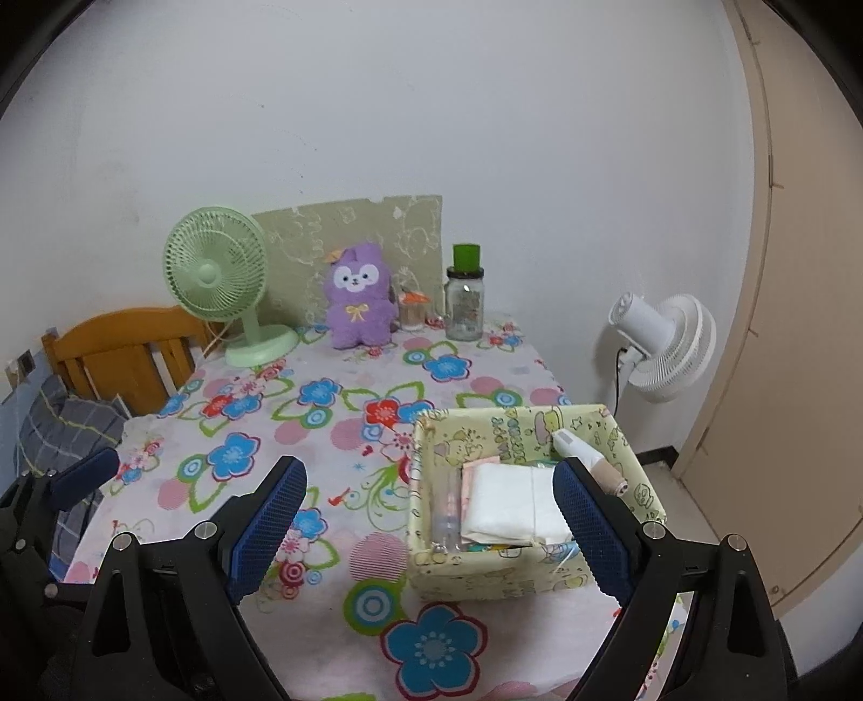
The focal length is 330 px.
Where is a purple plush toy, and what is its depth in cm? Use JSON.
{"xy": [361, 313], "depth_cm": 62.8}
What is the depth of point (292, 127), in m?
0.529
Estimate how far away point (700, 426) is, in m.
0.999
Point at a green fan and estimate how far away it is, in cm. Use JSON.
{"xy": [214, 263], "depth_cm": 45.1}
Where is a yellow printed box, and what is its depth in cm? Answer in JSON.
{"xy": [447, 437], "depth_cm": 32.3}
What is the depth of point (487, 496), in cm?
25.6
